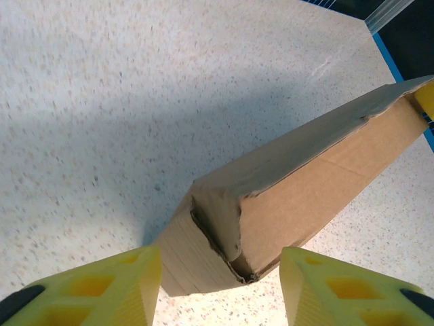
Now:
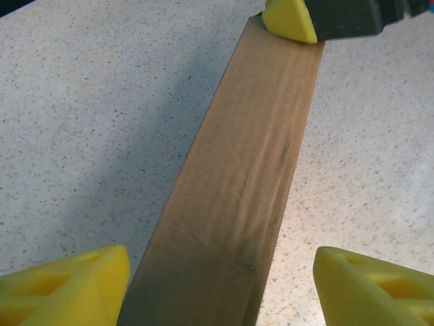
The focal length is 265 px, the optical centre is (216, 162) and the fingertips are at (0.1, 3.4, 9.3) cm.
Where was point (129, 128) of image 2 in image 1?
[235, 95]
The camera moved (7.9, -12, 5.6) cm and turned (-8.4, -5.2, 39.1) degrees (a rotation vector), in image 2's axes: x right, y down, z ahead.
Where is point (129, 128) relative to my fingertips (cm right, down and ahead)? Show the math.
In image 1: (235, 95)
Lens distortion: small
With the camera's turn undone = (235, 95) rotated by (8.4, 5.2, -39.1) degrees = (197, 50)
Shift in y = 50 − 128 = -78 px
Pixels from centre = 50 − 162 = -112 px
Depth = (focal length × move down − pixels from centre × move ahead) ÷ shift = (265 × (-12) − (-112) × 5.6) ÷ (-78) = (-3180 − (-627.2)) ÷ (-78) = -2552.8 ÷ (-78) = 32.7 cm
Right of the camera = (x − centre x) × depth ÷ focal length = (129 − 216) × 32.7 ÷ 265 = -10.7 cm
Down from the camera = (y − centre y) × depth ÷ focal length = (128 − 162) × 32.7 ÷ 265 = -4.2 cm
Offset = (right, down, depth) − fingertips = (-10.7, -4.2, 32.7) − (0.1, 3.4, 9.3) = (-10.8, -7.6, 23.4) cm
Between the fingers? no
